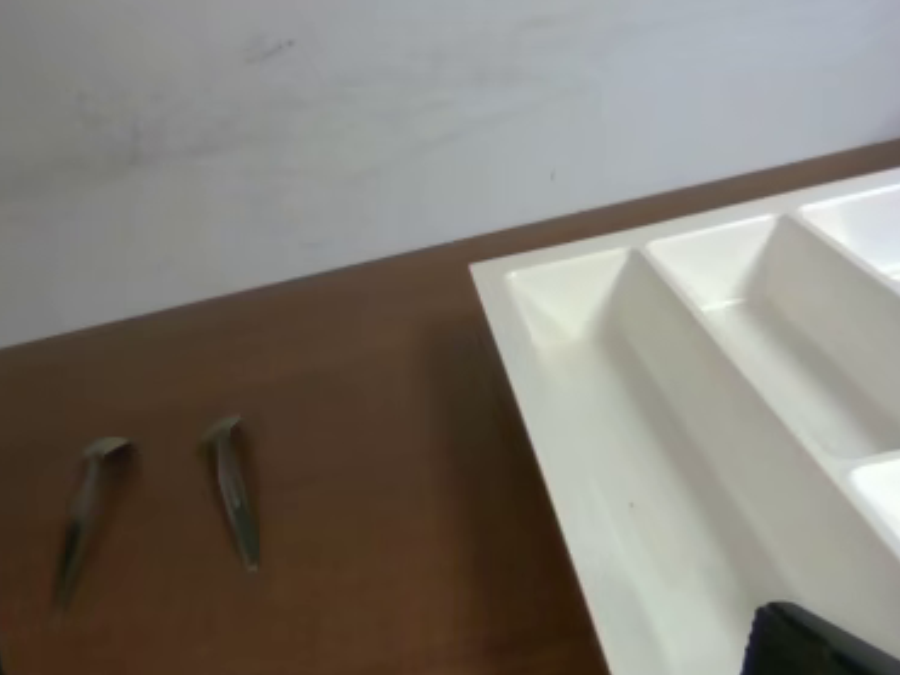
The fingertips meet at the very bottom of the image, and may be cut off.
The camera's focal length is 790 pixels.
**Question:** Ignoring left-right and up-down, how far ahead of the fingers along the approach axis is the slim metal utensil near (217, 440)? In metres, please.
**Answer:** roughly 0.314 m

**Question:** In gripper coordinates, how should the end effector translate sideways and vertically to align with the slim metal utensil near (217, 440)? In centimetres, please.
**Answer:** left 9.2 cm, down 16.0 cm

